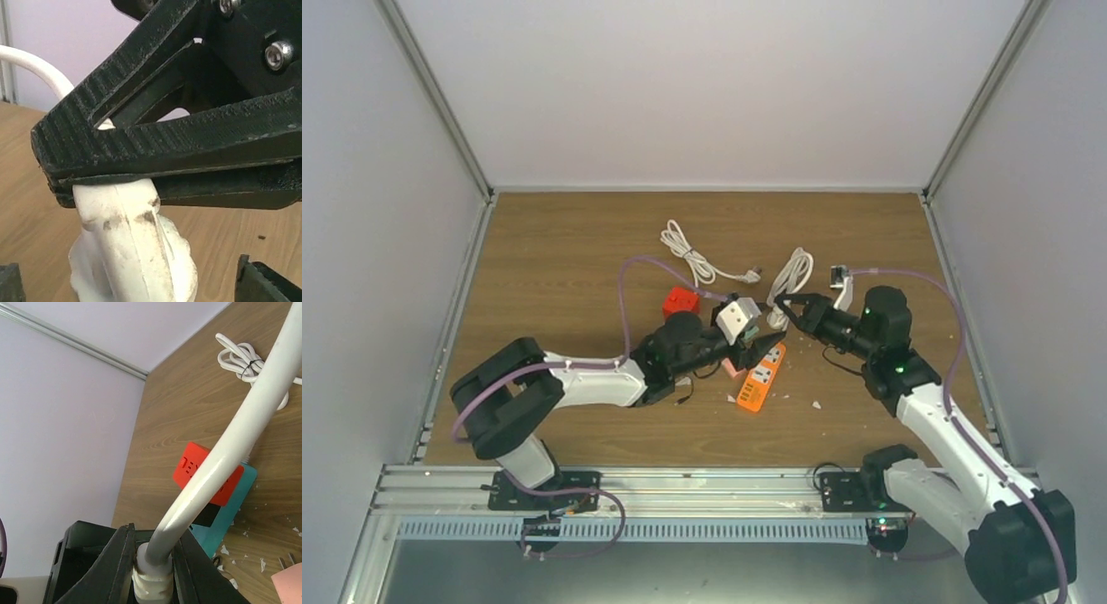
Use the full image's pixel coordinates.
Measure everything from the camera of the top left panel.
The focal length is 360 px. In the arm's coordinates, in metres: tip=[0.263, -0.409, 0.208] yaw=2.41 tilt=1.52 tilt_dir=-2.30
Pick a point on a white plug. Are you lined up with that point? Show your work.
White plug: at (133, 273)
Spot straight below the gripper: (130, 286)
Gap right in the image: about -0.001 m
Gap up in the image: about -0.010 m (measured parallel to the ground, though from here the point appears above the landing spot)
Image right, in the arm's axes = (cos(yaw), sin(yaw)) = (cos(2.41), sin(2.41)) = (-0.744, 0.668)
Image up, in the arm's axes = (-sin(yaw), cos(yaw)) = (-0.668, -0.744)
Move = gap right * image right + gap up * image up = -0.001 * (-0.744, 0.668) + (-0.010) * (-0.668, -0.744) = (0.007, 0.007) m
Goal = tip + move = (0.263, -0.409) + (0.007, 0.007) = (0.270, -0.402) m
Length of the move = sqrt(0.007^2 + 0.007^2) = 0.010 m
Lined up (within 0.02 m)? 0.010 < 0.02, so yes
